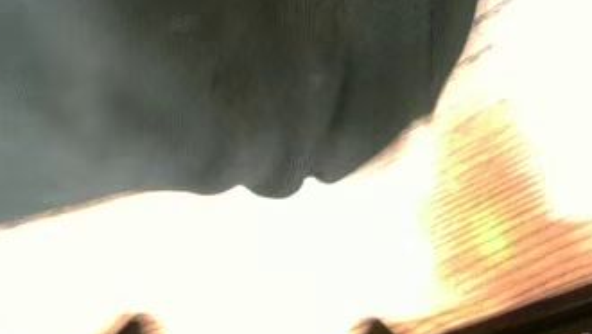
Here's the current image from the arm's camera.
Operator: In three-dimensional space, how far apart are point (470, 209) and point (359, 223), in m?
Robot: Roughly 0.040 m.
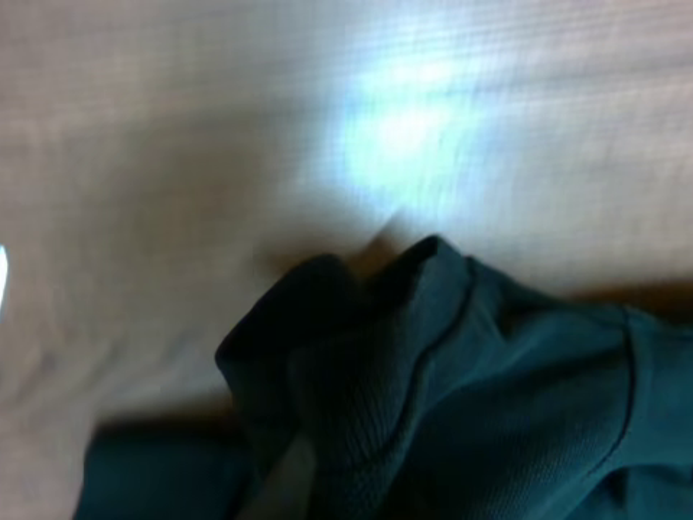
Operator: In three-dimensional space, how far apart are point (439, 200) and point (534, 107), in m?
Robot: Roughly 0.057 m.
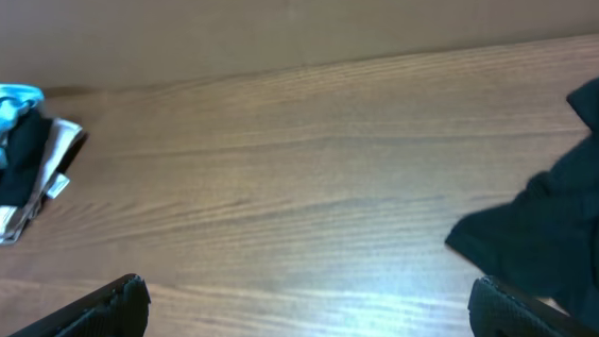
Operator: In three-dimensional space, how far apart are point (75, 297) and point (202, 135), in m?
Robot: Roughly 0.293 m.
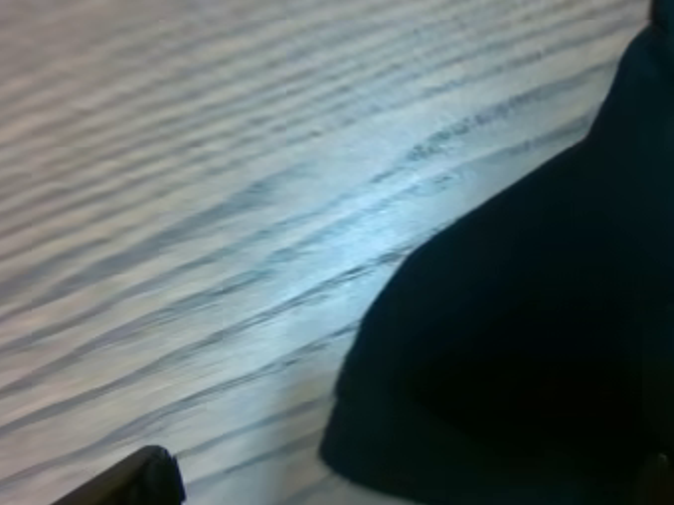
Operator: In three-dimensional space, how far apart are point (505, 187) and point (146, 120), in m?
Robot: Roughly 0.087 m.
